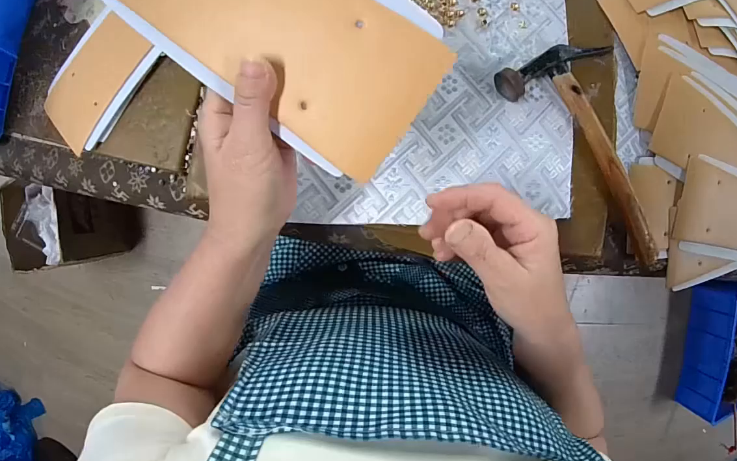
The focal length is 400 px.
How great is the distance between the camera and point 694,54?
316mm

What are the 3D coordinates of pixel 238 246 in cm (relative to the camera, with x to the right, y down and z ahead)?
(-8.5, 1.2, 25.1)

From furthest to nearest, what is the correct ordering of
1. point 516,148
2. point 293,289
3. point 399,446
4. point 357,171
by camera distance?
point 293,289 > point 516,148 > point 357,171 > point 399,446

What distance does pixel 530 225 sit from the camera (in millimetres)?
248

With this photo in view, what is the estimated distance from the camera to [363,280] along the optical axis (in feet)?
1.660

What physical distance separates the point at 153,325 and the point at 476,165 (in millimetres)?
312

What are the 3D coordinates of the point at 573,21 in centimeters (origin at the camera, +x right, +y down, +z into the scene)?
(21.8, -21.2, 33.7)

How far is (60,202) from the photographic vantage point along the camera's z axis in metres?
0.868

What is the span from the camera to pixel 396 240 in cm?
35.9

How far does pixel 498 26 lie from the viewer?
0.336 m

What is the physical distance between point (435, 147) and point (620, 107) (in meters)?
0.223

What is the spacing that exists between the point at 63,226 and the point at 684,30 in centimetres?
133.9

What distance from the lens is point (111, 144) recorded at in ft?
1.132

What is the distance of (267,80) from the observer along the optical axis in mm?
208

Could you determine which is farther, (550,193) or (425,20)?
(550,193)

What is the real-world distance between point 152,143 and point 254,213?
189mm

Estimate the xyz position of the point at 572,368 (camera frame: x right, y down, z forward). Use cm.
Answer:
(16.7, 12.0, 28.7)

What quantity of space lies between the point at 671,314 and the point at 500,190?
4.629 feet

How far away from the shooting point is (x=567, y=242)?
353 millimetres

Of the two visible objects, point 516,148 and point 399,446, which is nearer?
point 399,446

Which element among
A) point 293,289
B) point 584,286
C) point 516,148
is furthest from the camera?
point 584,286

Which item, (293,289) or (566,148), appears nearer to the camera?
(566,148)

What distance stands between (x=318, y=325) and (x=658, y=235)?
1.232 ft
